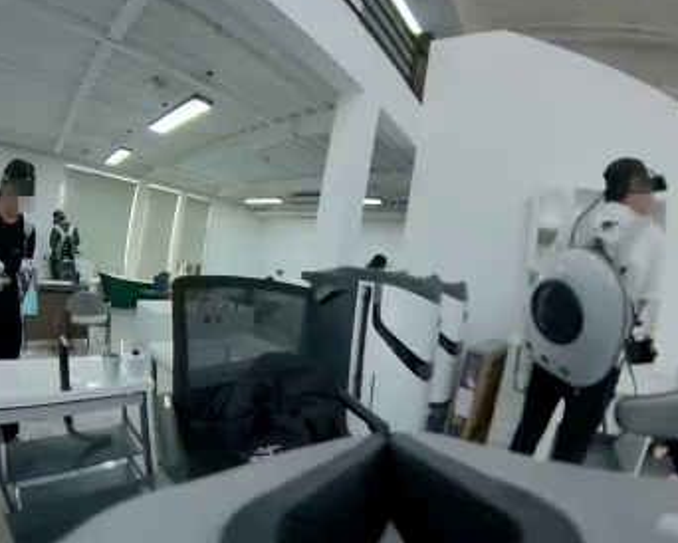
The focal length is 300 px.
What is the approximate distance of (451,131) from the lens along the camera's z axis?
2.72 m

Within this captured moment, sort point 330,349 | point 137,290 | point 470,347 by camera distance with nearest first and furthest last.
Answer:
1. point 330,349
2. point 470,347
3. point 137,290

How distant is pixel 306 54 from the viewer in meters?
1.78

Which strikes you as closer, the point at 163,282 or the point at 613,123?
the point at 613,123

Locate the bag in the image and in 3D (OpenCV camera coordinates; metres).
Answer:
(256, 407), at (-0.213, 0.340, 0.709)

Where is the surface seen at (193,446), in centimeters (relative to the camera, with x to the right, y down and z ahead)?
(-41.4, 47.7, 72.2)

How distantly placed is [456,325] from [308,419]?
1520 mm

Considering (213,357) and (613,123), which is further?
(613,123)

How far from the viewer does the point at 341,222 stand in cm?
208.4

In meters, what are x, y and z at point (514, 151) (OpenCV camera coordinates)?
(1.558, -1.115, 2.349)

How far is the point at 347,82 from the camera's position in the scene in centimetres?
203.2

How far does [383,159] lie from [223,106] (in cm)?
216.5

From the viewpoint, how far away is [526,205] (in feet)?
7.43

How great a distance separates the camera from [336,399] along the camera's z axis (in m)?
0.80

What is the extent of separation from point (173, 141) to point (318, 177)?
246.2 cm

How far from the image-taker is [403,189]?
15.553 ft

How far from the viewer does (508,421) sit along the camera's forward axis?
164.4 centimetres

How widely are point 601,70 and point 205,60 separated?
3.61 metres
